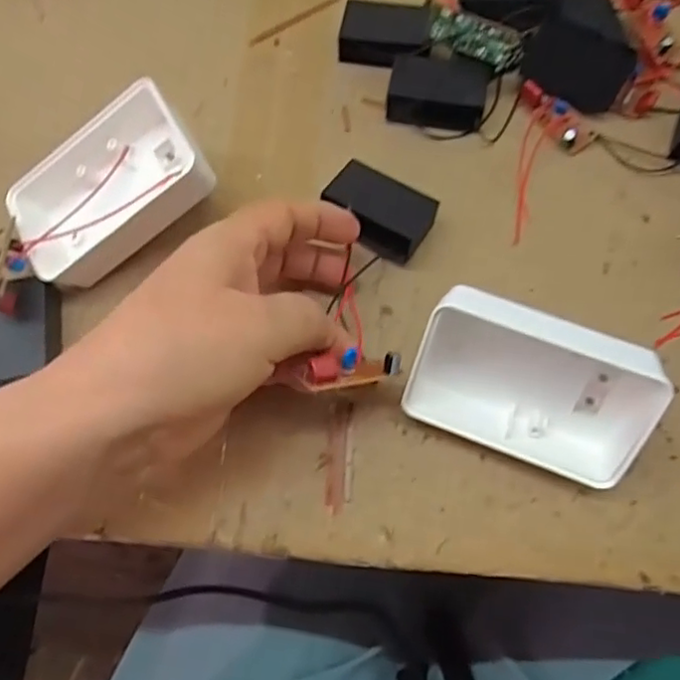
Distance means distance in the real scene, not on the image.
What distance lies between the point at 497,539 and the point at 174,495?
0.14m

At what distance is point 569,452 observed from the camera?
10.19 inches

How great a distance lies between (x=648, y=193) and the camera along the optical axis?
0.31 metres

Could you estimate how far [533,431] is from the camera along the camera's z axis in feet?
0.87

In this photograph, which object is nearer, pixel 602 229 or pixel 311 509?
pixel 311 509

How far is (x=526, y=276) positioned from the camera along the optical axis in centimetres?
30.2

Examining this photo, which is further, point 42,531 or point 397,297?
point 397,297

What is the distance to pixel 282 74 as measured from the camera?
344 mm

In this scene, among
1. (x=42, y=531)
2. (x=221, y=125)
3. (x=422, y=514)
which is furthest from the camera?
(x=221, y=125)

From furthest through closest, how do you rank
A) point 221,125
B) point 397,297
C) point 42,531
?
point 221,125 > point 397,297 > point 42,531

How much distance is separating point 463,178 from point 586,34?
0.319 ft

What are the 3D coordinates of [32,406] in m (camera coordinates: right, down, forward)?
(-0.094, 0.020, 0.194)

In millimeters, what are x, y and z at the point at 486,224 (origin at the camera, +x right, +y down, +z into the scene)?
(71, -56, 309)

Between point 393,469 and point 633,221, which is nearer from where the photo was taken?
point 393,469

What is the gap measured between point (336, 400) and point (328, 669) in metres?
0.22

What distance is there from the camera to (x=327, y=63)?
344 mm

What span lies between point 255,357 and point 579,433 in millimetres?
140

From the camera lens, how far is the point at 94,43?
0.36 m

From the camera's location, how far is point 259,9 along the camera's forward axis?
1.188ft

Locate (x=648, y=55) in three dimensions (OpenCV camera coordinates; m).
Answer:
(0.158, -0.146, 0.325)

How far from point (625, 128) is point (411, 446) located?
0.20 m

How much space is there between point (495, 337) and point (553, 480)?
0.219ft

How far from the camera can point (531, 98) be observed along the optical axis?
0.32 meters
